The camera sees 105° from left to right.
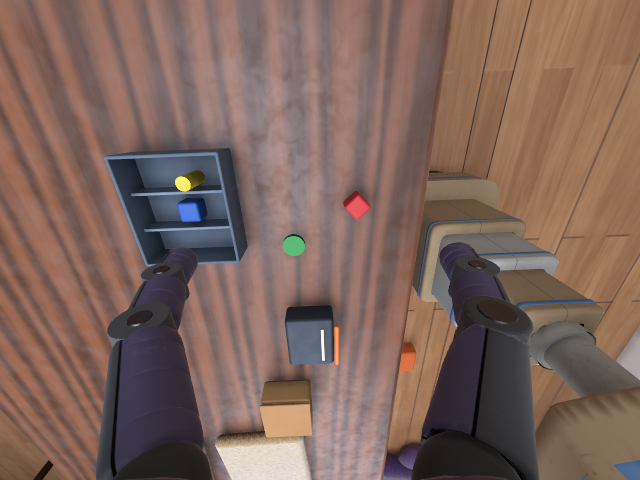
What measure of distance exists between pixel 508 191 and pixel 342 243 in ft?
4.146

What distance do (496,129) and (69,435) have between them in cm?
195.4

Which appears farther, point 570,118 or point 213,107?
point 570,118

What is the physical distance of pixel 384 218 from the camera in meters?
0.456

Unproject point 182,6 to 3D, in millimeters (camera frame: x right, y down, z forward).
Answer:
(-180, -306, 323)

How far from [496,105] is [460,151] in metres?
0.228

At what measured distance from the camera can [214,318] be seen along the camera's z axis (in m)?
0.548

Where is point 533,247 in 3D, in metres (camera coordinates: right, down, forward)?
(0.643, 0.023, 0.743)

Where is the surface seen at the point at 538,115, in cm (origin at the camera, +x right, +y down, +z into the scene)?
(100.4, -57.2, 113.3)

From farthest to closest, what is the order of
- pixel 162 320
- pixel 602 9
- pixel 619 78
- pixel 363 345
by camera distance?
pixel 619 78, pixel 602 9, pixel 363 345, pixel 162 320

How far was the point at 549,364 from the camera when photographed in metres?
0.556

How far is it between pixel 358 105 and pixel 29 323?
2.679 feet

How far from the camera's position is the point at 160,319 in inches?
3.20

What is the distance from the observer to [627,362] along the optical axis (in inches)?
70.52

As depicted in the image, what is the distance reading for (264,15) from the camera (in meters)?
0.329

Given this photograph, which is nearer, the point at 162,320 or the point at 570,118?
the point at 162,320

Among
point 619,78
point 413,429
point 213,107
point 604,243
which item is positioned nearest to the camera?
point 213,107

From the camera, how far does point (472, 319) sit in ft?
0.256

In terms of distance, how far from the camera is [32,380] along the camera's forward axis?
24.45 inches

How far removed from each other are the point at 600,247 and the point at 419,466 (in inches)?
83.92

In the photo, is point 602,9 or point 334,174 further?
point 602,9

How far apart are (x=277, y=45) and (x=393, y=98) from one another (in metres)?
0.182

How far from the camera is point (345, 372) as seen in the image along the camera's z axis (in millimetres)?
634
